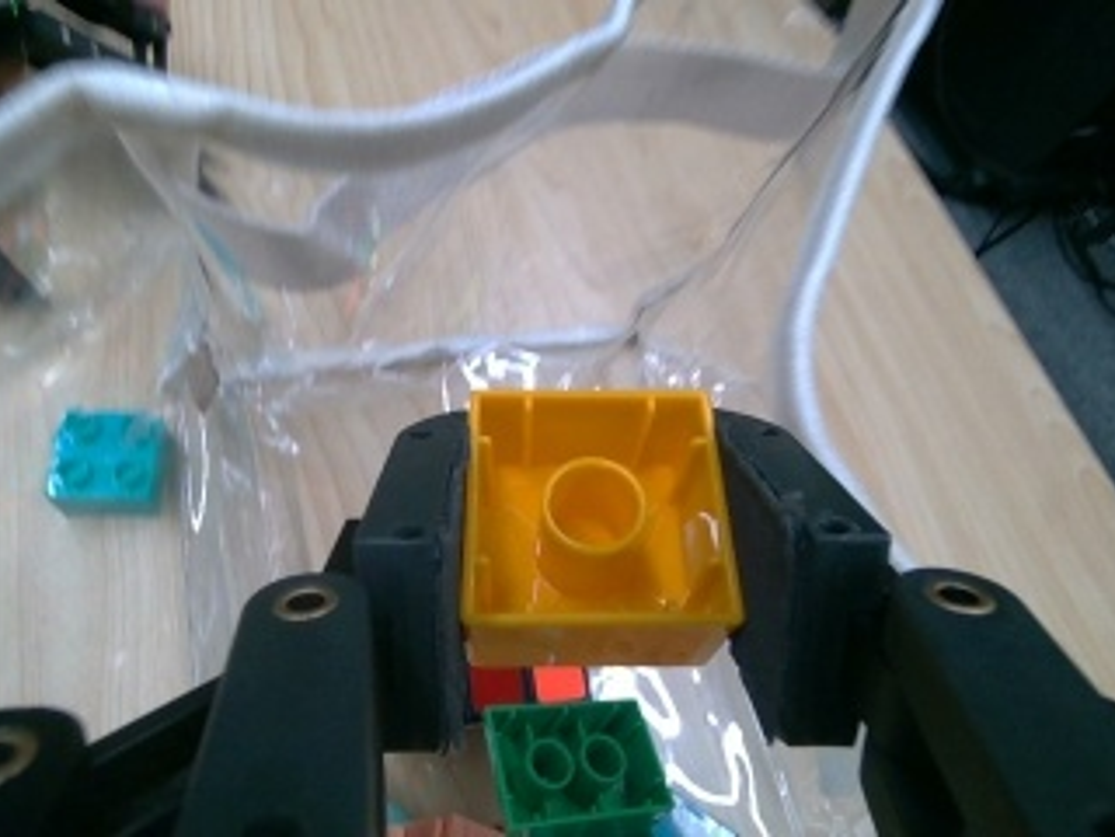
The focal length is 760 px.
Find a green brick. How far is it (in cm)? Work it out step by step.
Position in the image: (580, 765)
Edge pixels: (493, 768), (660, 768)
Apparent span = 660 - 493 = 167 px
Physical span ≈ 4.6 cm
Distance from the camera = focal length × physical span / apparent span = 760 × 4.6 / 167 = 20.9 cm
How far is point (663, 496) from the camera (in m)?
0.103
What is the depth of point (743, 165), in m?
0.426
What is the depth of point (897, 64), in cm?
14.4
